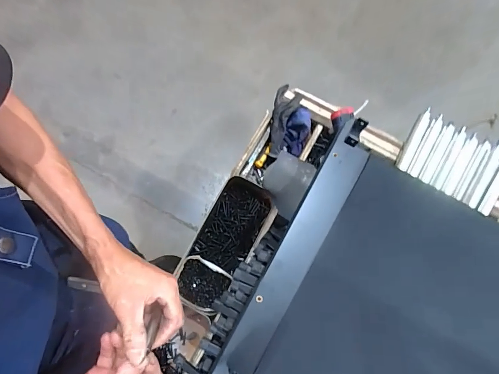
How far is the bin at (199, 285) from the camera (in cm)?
76.9
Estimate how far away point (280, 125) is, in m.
0.850
